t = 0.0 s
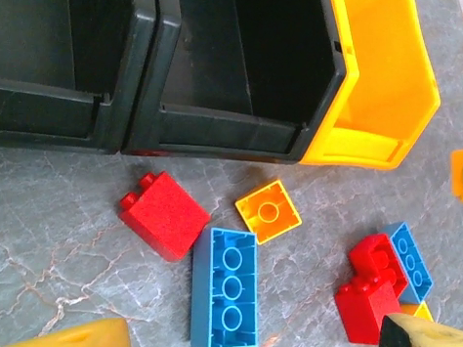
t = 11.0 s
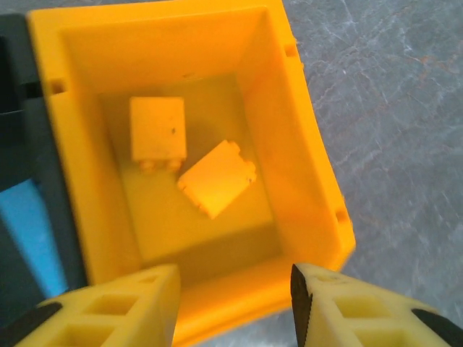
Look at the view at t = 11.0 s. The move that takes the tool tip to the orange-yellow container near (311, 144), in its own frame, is 0.041 m to the right, 0.022 m up and 0.070 m forward.
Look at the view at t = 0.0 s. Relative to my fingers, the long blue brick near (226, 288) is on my left.
